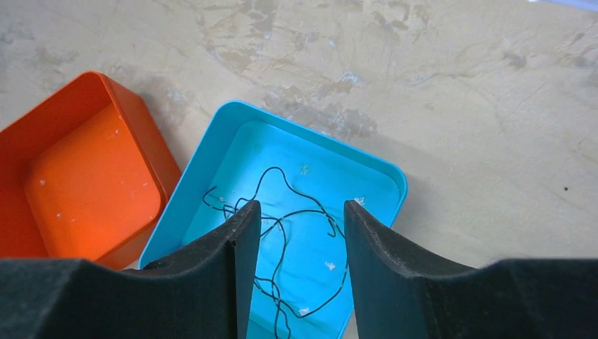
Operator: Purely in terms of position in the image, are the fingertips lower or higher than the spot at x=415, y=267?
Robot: higher
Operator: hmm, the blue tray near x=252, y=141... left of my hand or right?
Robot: left
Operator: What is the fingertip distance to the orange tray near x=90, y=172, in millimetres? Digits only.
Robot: 329
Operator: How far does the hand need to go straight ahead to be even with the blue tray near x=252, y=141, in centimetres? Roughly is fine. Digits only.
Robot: 15
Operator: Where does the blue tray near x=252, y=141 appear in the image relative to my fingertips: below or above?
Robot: above
